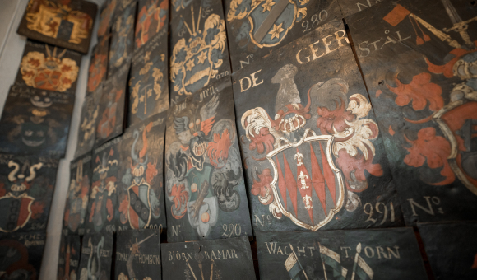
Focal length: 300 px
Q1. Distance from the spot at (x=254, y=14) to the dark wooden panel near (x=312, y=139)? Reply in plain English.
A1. A string stretched from the dark wooden panel near (x=312, y=139) to the spot at (x=254, y=14) would measure 0.559 m.

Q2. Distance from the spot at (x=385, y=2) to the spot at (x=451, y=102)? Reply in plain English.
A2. A string stretched from the spot at (x=451, y=102) to the spot at (x=385, y=2) would measure 0.327 m.

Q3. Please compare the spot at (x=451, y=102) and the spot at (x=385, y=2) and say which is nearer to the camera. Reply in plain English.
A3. Between the spot at (x=451, y=102) and the spot at (x=385, y=2), the lens is nearest to the spot at (x=451, y=102).

